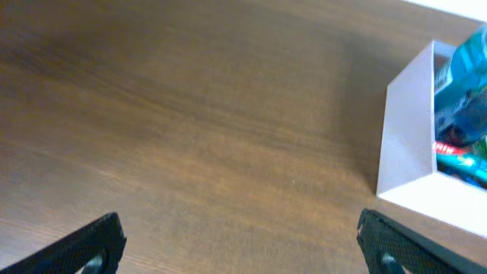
The axial distance from the jaws to the teal Colgate toothpaste tube at (453, 157) is 20 cm.
In the left-right direction, the teal Colgate toothpaste tube at (453, 157) is displaced from the claw by 27 cm right.
